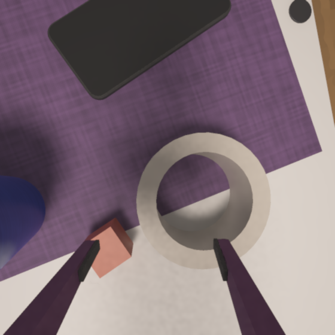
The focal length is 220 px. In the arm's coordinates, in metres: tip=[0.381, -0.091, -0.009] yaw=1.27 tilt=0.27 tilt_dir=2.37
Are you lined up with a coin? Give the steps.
Coin: pixel (300, 10)
Where the gripper would land: (153, 222)
Gap right in the image ≈ 0.153 m
Gap up in the image ≈ 0.194 m
Image right, in the arm's axes = (cos(yaw), sin(yaw)) = (cos(1.27), sin(1.27)) = (0.296, 0.955)
Image up, in the arm's axes = (-sin(yaw), cos(yaw)) = (-0.955, 0.296)
Move = gap right × image right + gap up × image up = 0.153 × (0.296, 0.955) + 0.194 × (-0.955, 0.296) = (-0.140, 0.204) m
New position = tip + move = (0.381, -0.091) + (-0.140, 0.204) = (0.241, 0.113) m
Distance to move = √((-0.140)² + 0.204²) = 0.247 m
Lined up (within 0.02 m)? 0.247 ≥ 0.02, so no
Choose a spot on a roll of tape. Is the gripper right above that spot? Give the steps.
Roll of tape: pixel (236, 216)
Where the gripper would land: (153, 222)
Gap right in the image ≈ 0.073 m
Gap up in the image ≈ -0.003 m
Image right, in the arm's axes = (cos(yaw), sin(yaw)) = (cos(1.27), sin(1.27)) = (0.296, 0.955)
Image up, in the arm's axes = (-sin(yaw), cos(yaw)) = (-0.955, 0.296)
Move = gap right × image right + gap up × image up = 0.073 × (0.296, 0.955) + (-0.003) × (-0.955, 0.296) = (0.024, 0.069) m
New position = tip + move = (0.381, -0.091) + (0.024, 0.069) = (0.405, -0.022) m
Distance to move = √(0.024² + 0.069²) = 0.073 m
Lined up (within 0.02 m)? 0.073 ≥ 0.02, so no
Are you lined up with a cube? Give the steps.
Cube: pixel (110, 247)
Where the gripper would land: (153, 222)
Gap right in the image ≈ -0.036 m
Gap up in the image ≈ -0.024 m
Image right, in the arm's axes = (cos(yaw), sin(yaw)) = (cos(1.27), sin(1.27)) = (0.296, 0.955)
Image up, in the arm's axes = (-sin(yaw), cos(yaw)) = (-0.955, 0.296)
Move = gap right × image right + gap up × image up = -0.036 × (0.296, 0.955) + (-0.024) × (-0.955, 0.296) = (0.012, -0.041) m
New position = tip + move = (0.381, -0.091) + (0.012, -0.041) = (0.393, -0.132) m
Distance to move = √(0.012² + (-0.041)²) = 0.043 m
Lined up (within 0.02 m)? 0.043 ≥ 0.02, so no
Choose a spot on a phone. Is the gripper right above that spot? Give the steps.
Phone: pixel (128, 37)
Where the gripper would land: (153, 222)
Gap right in the image ≈ -0.018 m
Gap up in the image ≈ 0.159 m
Image right, in the arm's axes = (cos(yaw), sin(yaw)) = (cos(1.27), sin(1.27)) = (0.296, 0.955)
Image up, in the arm's axes = (-sin(yaw), cos(yaw)) = (-0.955, 0.296)
Move = gap right × image right + gap up × image up = -0.018 × (0.296, 0.955) + 0.159 × (-0.955, 0.296) = (-0.157, 0.030) m
New position = tip + move = (0.381, -0.091) + (-0.157, 0.030) = (0.224, -0.061) m
Distance to move = √((-0.157)² + 0.030²) = 0.160 m
Lined up (within 0.02 m)? 0.160 ≥ 0.02, so no
